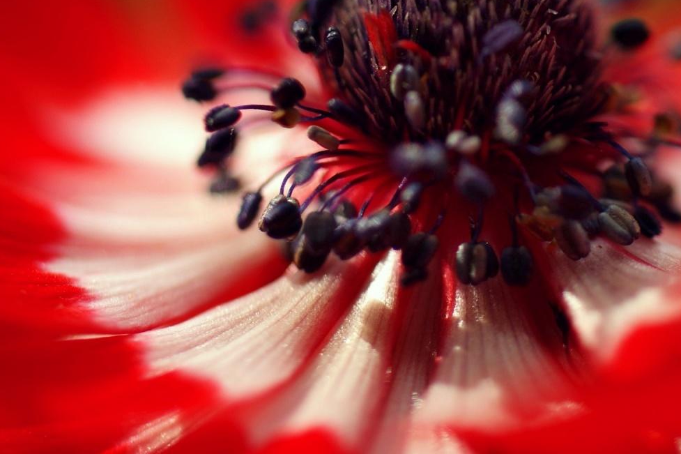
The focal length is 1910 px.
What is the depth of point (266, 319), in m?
0.081
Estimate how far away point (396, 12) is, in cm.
8.4
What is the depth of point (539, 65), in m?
0.084
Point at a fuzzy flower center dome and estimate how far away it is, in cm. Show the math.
Position in the image: (456, 102)
Edges: (187, 94), (661, 98)
Span in the image = sqrt((661 - 187)^2 + (98 - 94)^2) = 474 px
Physical span ≈ 2.1 cm
Depth = focal length * physical span / span in the image = 1910 * 2.1 / 474 = 8.5 cm
